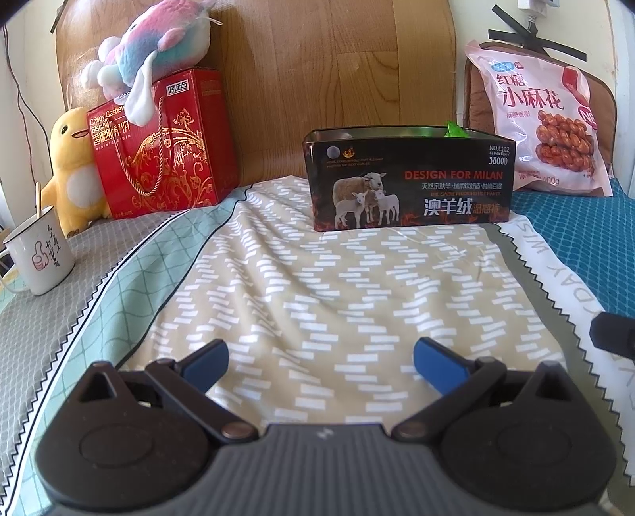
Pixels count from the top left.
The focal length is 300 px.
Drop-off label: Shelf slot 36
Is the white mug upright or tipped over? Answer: The white mug is upright, leaning slightly.
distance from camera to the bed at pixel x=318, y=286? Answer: 20.6 centimeters.
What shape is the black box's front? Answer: A wide rectangle
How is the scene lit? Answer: Bright, soft daylight
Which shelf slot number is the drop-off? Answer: The drop-off is shelf slot 36.
